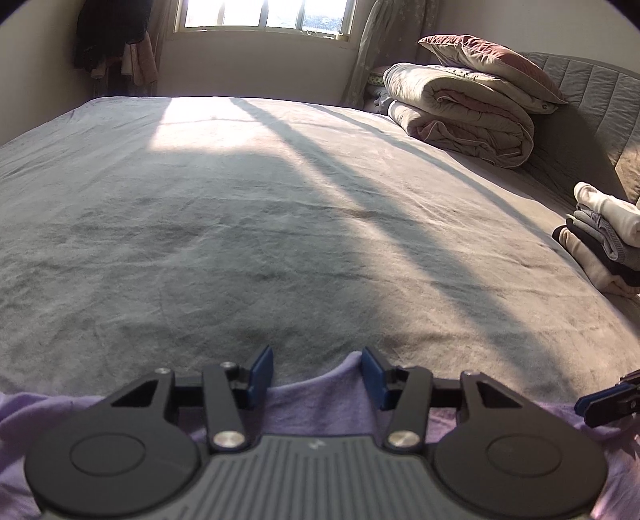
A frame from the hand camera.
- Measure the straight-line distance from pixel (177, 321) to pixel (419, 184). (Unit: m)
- 0.434 m
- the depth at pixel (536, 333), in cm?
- Close to 21.2 cm.
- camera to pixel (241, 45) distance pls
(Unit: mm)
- 1698 mm from the camera.
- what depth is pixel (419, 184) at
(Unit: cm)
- Its depth is about 46.2 cm.
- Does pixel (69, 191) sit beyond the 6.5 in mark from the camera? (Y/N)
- Y
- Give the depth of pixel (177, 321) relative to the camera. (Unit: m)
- Around 0.167 m.
